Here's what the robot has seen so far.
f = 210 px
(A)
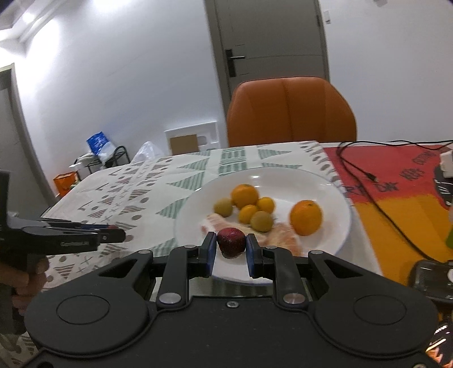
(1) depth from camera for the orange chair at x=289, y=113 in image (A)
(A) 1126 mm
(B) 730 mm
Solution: B
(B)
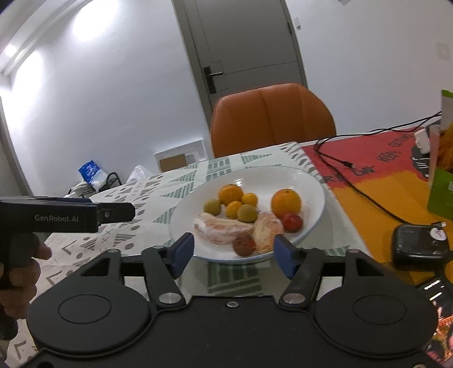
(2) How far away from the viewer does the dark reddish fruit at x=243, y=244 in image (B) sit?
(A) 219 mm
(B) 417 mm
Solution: A
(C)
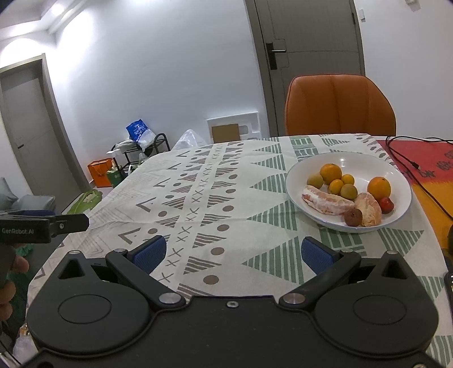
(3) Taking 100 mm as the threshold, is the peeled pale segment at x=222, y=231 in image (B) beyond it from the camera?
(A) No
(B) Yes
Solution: B
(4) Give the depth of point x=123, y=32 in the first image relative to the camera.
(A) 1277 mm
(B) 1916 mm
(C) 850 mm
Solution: A
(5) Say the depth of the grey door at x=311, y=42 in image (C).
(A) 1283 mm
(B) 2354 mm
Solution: A
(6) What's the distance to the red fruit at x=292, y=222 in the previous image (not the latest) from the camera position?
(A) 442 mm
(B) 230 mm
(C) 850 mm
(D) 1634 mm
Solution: B
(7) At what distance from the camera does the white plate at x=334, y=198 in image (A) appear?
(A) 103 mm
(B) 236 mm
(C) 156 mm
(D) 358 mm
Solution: B
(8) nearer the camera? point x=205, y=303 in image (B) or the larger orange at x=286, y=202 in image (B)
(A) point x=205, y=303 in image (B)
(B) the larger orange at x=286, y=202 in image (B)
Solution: A
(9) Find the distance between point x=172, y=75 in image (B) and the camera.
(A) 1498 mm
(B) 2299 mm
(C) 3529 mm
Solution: A
